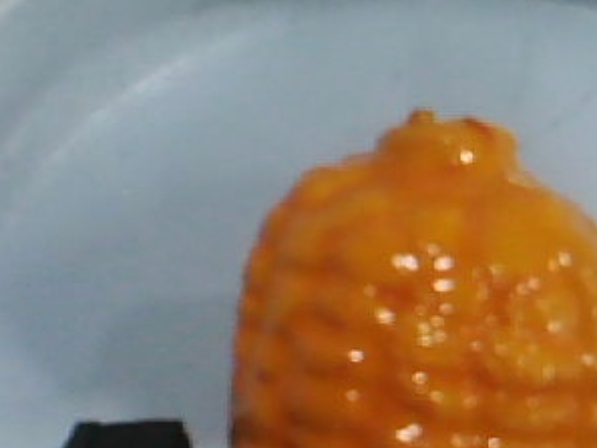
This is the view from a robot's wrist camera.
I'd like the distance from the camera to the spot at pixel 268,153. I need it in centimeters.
13.5 cm
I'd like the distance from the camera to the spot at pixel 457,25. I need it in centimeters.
13.2 cm
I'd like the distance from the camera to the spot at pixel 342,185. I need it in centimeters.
10.6 cm
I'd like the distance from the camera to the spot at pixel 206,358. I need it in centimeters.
13.8 cm
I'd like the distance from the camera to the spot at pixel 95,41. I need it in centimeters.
13.7 cm
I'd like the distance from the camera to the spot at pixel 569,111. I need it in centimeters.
13.2 cm
